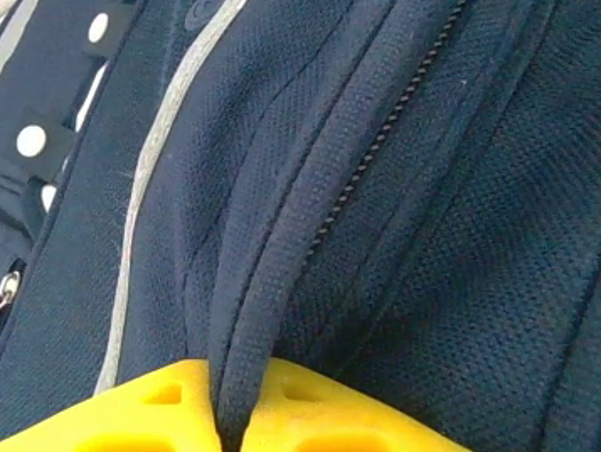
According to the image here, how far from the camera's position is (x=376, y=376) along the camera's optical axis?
0.093m

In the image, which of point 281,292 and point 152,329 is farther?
point 152,329

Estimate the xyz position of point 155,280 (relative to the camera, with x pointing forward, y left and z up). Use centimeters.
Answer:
(11.2, 2.5, -0.9)

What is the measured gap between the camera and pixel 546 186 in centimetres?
9.6

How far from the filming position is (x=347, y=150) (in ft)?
0.265

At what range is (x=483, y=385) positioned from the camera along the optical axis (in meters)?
0.087

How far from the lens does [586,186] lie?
94 mm

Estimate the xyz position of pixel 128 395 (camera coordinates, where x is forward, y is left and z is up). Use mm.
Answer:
(79, 21, -20)

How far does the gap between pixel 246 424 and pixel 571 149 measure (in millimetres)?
59

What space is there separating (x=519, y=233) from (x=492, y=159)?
1.1 cm

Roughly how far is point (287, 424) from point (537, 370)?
3.3 centimetres

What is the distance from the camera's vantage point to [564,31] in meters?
0.104

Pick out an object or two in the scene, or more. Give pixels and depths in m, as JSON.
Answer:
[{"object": "student bag", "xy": [361, 129], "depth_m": 0.082}]

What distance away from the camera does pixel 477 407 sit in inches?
3.42

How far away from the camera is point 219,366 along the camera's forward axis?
0.078 meters

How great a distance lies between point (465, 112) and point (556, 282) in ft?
0.083

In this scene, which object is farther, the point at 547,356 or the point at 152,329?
the point at 152,329
